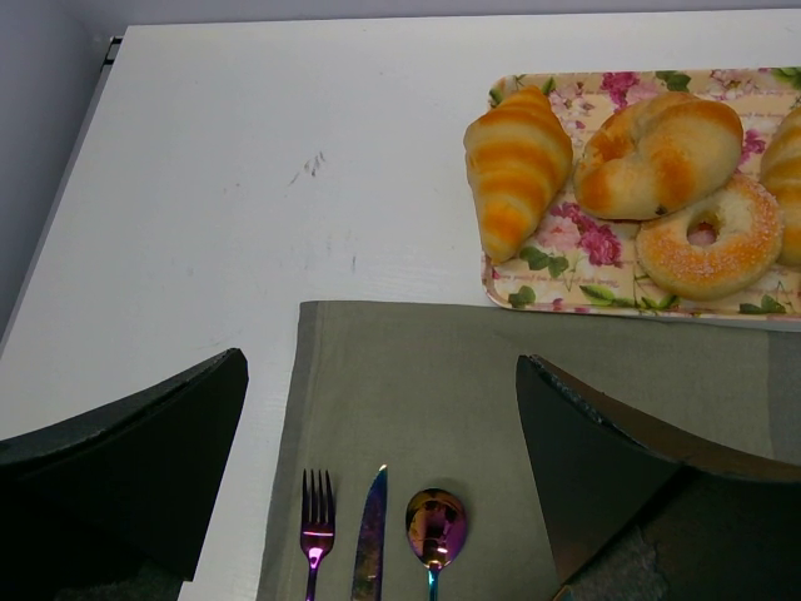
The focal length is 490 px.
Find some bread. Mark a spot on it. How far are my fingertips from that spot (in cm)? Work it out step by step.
Where the fingertips would meet: pixel (379, 362), depth ≈ 14.9 cm
Bread: pixel (518, 149), depth ≈ 35.1 cm
Ahead = object depth - fingertip depth = 35.1 - 14.9 = 20.2 cm
Right of the fingertips ≈ 9.2 cm
Down from the fingertips ≈ -12.8 cm
Total distance = √(ahead² + right² + down²) = √(20.2² + 9.2² + (-12.8)²) = 25.6 cm
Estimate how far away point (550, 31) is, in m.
0.454
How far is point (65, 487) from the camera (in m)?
0.070
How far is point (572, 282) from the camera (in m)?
0.368
